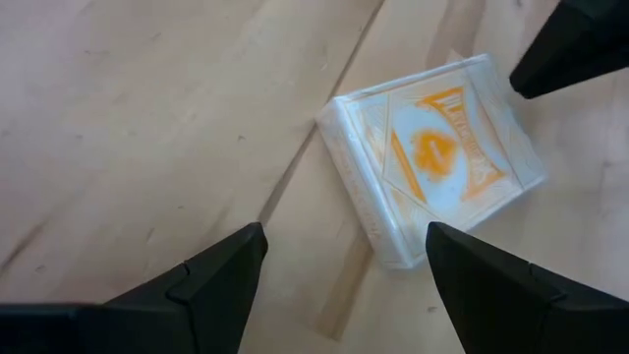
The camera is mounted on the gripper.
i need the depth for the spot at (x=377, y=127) about 10.2 centimetres
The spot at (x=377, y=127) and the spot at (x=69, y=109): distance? about 8.6 centimetres
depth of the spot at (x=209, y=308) about 6.7 centimetres
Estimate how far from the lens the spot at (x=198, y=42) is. about 9.7 centimetres
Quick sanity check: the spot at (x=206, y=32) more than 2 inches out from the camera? yes
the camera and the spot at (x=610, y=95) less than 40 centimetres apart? yes
